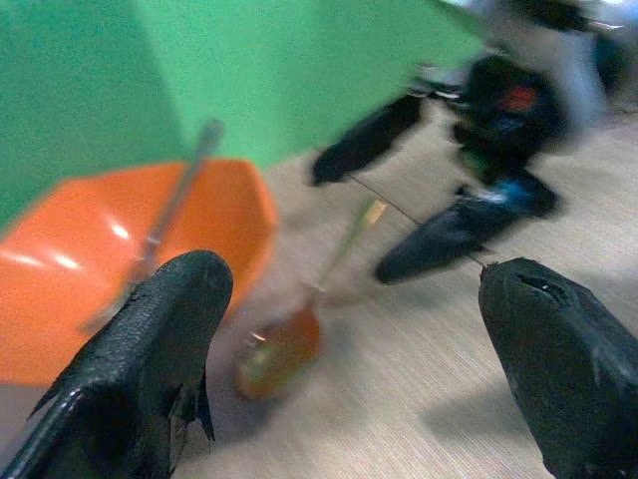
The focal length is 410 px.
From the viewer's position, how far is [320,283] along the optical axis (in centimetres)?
29.7

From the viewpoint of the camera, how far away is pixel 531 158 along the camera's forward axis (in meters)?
0.187

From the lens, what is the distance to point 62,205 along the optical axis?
31.0 centimetres

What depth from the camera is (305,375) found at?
0.801 ft

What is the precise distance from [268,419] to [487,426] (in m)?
0.117

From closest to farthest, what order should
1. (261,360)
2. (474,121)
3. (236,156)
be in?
1. (474,121)
2. (261,360)
3. (236,156)

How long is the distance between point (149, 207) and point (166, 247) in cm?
3.7

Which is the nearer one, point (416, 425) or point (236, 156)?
point (416, 425)

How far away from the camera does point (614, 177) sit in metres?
0.348

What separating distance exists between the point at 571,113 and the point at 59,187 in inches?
13.32

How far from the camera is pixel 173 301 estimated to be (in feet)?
0.235

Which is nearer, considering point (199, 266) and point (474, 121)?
point (199, 266)

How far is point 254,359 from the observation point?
0.839ft

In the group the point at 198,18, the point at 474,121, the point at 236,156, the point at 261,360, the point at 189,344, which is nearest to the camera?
the point at 189,344

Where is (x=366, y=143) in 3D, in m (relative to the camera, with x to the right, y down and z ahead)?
(0.025, -0.055, 0.236)

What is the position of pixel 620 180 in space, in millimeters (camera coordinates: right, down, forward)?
(252, -50, 343)

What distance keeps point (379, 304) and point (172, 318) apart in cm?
21.9

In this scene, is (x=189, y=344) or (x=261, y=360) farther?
(x=261, y=360)

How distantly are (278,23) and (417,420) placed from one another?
1.041ft

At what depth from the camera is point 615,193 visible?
1.092ft

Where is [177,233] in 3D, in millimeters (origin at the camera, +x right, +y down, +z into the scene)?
(-116, -4, 324)

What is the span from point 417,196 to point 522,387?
0.292m

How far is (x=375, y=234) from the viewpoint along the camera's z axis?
332 millimetres
